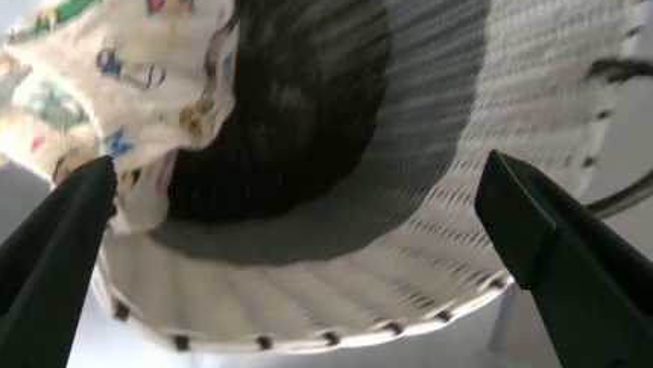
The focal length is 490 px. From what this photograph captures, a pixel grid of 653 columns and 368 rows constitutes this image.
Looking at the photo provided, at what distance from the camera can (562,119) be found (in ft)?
1.242

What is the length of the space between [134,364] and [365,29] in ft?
1.826

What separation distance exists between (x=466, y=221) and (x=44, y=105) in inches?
11.90

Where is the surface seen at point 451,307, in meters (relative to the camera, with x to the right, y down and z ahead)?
(0.073, 0.074, 0.303)

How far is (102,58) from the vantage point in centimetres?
18.1

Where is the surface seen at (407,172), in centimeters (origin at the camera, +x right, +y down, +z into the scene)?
(7.9, -1.2, 50.7)

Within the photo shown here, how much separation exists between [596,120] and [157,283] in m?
0.309

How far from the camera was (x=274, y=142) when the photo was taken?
0.716 metres

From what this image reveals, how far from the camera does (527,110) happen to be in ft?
1.360

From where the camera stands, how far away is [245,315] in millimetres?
287

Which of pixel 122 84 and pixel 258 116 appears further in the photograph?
pixel 258 116

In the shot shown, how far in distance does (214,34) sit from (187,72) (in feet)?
0.100

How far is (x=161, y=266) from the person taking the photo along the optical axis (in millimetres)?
312

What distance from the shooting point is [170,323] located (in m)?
0.245

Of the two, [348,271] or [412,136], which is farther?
[412,136]

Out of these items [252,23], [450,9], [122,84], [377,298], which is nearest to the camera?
[122,84]

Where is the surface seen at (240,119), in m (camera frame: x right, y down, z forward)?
(-0.125, -0.093, 0.694)

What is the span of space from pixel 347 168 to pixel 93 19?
0.450 meters

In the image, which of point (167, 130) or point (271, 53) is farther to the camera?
point (271, 53)

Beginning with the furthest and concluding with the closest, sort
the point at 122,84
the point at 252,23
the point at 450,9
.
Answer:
the point at 252,23 → the point at 450,9 → the point at 122,84

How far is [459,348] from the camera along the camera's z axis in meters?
0.993

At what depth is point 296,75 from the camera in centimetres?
73.4

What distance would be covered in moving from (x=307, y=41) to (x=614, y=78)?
1.507 feet
